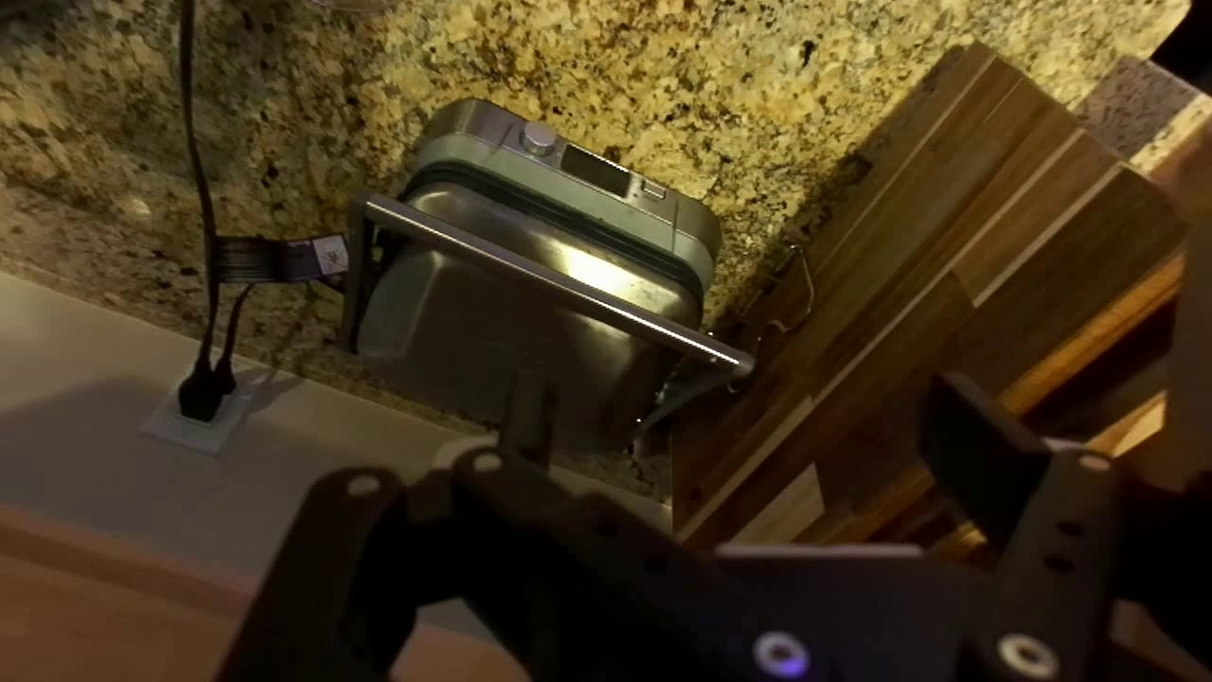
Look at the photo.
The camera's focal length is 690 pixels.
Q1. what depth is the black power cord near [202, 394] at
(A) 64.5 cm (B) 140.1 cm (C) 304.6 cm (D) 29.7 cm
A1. A

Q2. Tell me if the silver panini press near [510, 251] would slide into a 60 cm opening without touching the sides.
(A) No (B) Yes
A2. B

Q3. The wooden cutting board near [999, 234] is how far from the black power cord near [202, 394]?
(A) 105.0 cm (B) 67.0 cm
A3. B

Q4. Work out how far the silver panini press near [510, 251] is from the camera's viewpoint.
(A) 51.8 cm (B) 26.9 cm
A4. A

